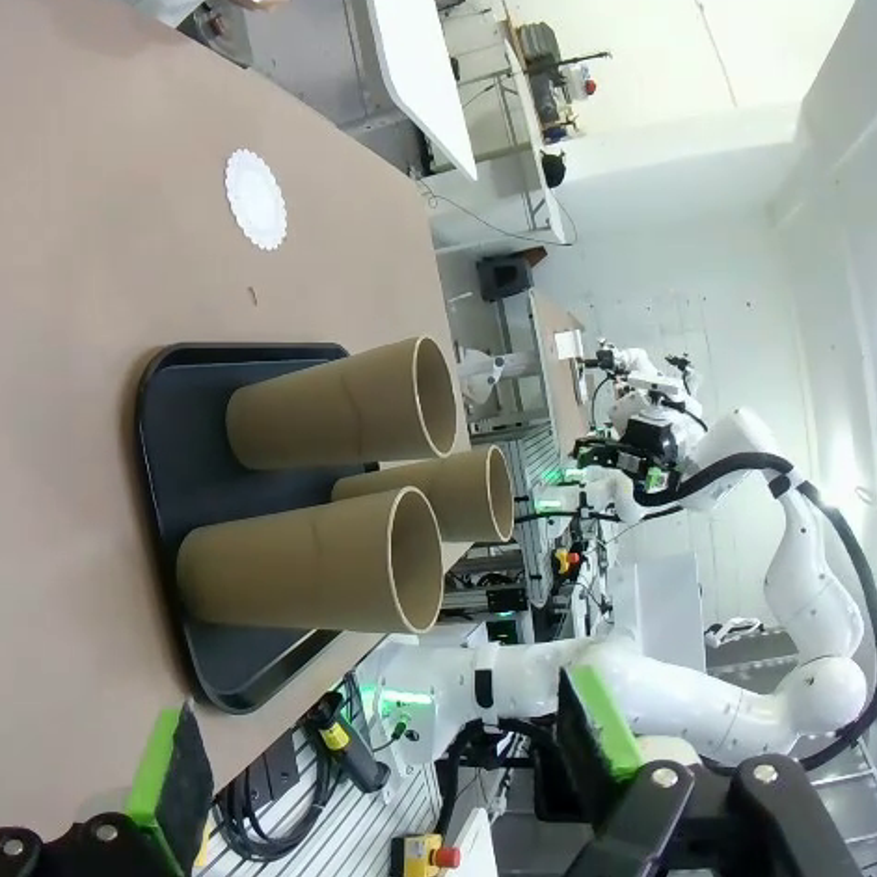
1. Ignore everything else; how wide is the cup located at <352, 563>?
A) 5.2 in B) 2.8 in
B
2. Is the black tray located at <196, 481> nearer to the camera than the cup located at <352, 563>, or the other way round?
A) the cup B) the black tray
A
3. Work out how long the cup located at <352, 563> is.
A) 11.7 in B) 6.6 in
B
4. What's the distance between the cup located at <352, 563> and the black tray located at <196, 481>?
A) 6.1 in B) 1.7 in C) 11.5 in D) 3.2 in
A
